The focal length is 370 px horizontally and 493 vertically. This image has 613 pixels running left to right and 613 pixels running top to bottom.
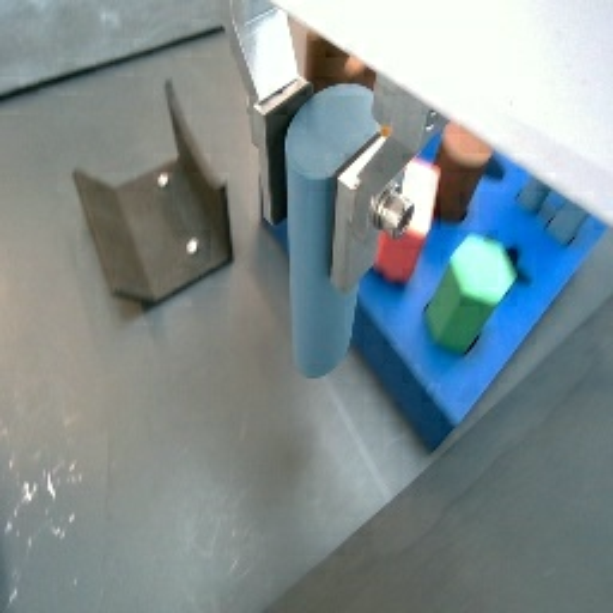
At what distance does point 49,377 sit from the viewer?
30.1 cm

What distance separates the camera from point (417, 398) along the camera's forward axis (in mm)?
276

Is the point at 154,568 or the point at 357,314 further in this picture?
the point at 357,314

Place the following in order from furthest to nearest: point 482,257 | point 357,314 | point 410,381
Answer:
1. point 357,314
2. point 410,381
3. point 482,257

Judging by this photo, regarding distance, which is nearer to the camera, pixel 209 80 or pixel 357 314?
pixel 357 314

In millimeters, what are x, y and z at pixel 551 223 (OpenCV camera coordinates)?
(221, -54, 325)

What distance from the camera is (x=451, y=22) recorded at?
65 millimetres

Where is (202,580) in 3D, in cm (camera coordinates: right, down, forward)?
(-6.5, 13.8, 24.9)

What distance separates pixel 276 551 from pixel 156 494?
0.092m

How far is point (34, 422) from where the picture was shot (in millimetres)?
285

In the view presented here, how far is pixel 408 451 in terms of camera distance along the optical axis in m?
0.292

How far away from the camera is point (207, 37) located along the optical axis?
511 mm

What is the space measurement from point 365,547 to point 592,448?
0.153m

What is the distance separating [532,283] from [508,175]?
0.096 meters

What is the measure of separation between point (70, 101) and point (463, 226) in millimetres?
451

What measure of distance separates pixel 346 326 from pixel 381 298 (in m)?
0.122

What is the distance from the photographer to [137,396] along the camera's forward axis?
0.298 m

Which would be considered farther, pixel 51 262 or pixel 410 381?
pixel 51 262

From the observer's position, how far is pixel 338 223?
0.122m

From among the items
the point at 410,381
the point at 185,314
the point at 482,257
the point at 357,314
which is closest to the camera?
the point at 482,257

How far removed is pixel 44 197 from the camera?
0.378 meters

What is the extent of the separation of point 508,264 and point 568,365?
8.0cm

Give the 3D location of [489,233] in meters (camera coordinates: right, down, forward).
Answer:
(0.166, -0.048, 0.324)
